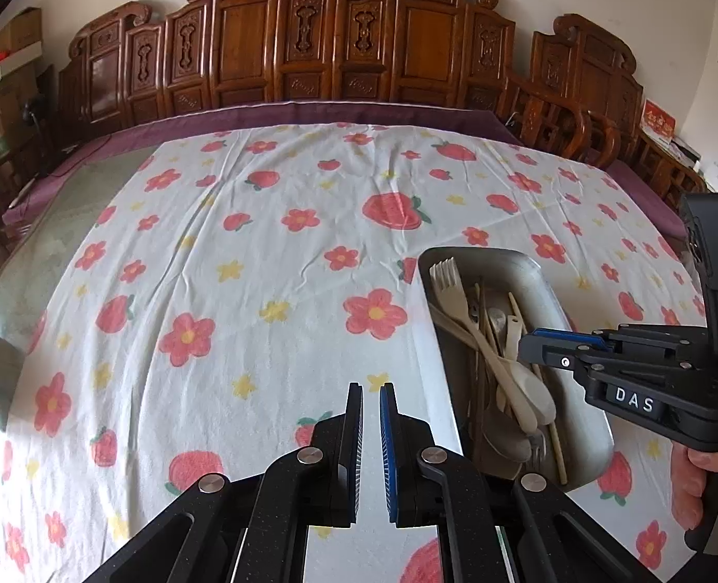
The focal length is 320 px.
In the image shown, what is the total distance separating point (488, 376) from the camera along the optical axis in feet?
0.750

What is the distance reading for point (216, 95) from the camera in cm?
100.9

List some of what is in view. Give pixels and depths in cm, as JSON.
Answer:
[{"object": "metal tray", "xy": [588, 428], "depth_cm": 18.0}, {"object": "cream fork", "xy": [450, 283], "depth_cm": 25.8}, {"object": "tablecloth", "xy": [269, 252], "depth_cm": 32.7}]

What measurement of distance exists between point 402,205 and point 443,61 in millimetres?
1005

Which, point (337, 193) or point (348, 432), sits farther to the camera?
point (337, 193)

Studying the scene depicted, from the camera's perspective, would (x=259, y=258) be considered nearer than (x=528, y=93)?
Yes

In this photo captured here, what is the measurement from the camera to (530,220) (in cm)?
40.2

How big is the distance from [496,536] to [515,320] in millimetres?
256

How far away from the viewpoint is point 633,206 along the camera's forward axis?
20.67 inches

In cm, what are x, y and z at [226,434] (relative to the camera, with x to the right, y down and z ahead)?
(-9.9, 10.3, 20.4)

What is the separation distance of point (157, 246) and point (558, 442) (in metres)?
0.461

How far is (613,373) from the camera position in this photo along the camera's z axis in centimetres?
11.2

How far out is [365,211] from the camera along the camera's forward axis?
0.380 meters

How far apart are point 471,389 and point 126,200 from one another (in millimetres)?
549

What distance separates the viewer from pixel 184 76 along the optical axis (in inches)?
36.63

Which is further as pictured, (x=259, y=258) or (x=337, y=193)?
(x=337, y=193)

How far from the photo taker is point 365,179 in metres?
0.430

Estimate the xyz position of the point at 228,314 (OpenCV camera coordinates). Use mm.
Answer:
(-119, 19, 273)
